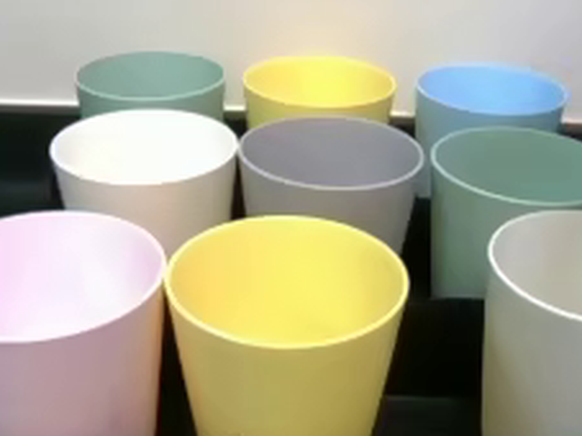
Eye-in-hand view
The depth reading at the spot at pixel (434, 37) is 47.0 cm.
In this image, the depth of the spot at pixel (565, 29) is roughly 46.8 cm.
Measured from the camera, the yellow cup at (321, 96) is 42.9 cm away.
